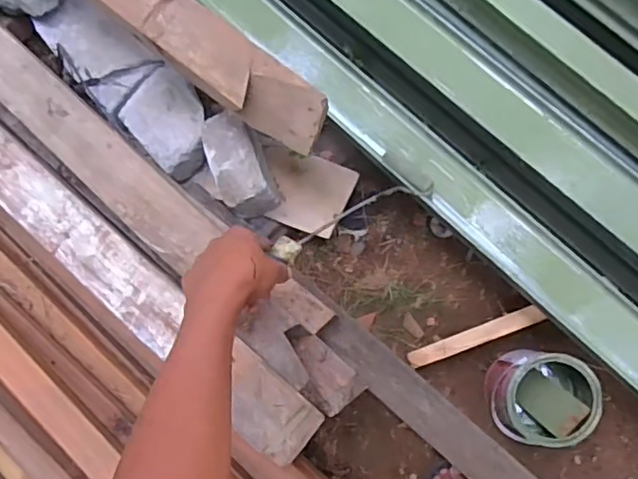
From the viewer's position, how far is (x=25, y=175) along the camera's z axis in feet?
3.55

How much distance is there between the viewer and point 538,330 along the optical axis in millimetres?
1284

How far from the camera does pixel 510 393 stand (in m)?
1.07

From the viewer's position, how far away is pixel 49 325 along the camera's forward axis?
4.022 feet

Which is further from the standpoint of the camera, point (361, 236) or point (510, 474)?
point (361, 236)

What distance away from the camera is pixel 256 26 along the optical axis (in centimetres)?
122.1

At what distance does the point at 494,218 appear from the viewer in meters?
1.05

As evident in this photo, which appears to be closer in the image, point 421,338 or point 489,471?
point 489,471

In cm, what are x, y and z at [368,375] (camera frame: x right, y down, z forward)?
(10.1, 28.1, 118.2)

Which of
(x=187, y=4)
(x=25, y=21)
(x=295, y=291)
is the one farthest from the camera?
(x=25, y=21)

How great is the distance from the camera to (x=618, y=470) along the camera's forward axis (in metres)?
1.18

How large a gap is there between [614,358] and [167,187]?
0.82 meters

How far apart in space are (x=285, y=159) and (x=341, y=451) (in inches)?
26.16

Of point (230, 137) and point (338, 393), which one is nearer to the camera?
point (338, 393)

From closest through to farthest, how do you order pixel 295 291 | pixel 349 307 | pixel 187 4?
pixel 187 4 → pixel 295 291 → pixel 349 307

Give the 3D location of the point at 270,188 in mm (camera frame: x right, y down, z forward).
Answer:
(-100, -100, 1253)

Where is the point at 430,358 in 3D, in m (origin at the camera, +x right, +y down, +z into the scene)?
(0.228, 0.247, 1.198)

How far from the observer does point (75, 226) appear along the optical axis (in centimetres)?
103.4

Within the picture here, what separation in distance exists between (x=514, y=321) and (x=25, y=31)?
4.464 feet

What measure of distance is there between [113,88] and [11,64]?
309mm

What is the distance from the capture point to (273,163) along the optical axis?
1.37m

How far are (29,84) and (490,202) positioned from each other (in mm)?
858

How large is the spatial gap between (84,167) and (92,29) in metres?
0.59
